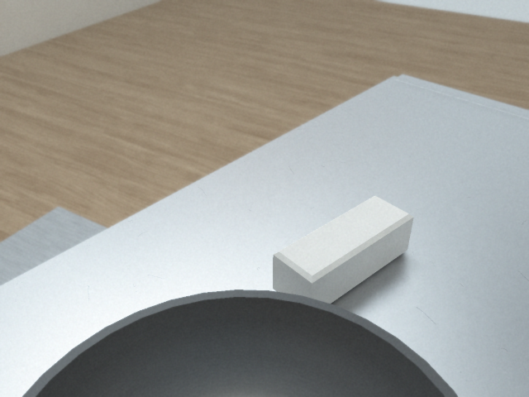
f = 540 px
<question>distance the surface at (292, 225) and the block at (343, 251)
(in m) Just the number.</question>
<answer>0.05</answer>
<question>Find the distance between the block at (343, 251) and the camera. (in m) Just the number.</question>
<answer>0.18</answer>
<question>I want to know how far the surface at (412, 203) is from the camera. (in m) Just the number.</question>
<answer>0.24</answer>
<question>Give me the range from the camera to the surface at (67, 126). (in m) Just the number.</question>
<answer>2.68</answer>
